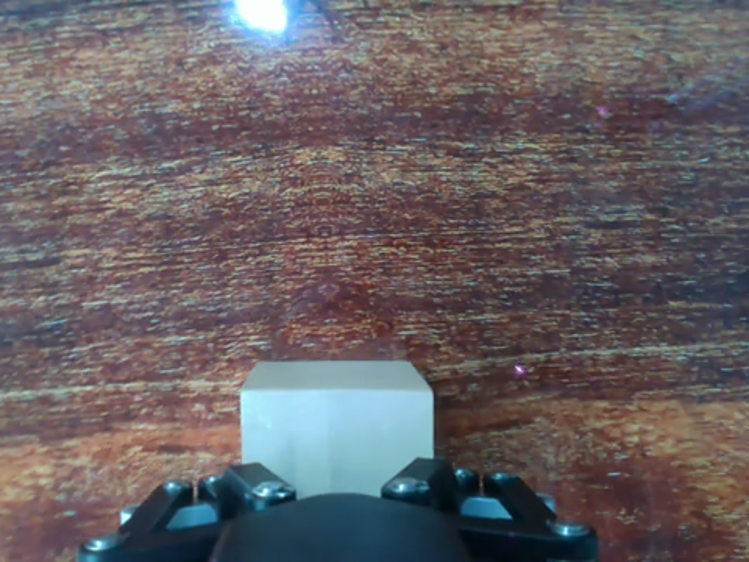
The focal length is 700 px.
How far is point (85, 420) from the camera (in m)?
0.269
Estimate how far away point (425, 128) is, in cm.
27.0
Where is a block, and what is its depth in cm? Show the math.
Pixel: (337, 414)
Endpoints: (241, 429), (433, 429)
Apparent size = 433 − 241 = 192 px
Physical size ≈ 4.8 cm
Distance from the camera = focal length × physical size ÷ apparent size = 700 × 4.8 ÷ 192 = 17.5 cm
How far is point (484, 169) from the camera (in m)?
0.270
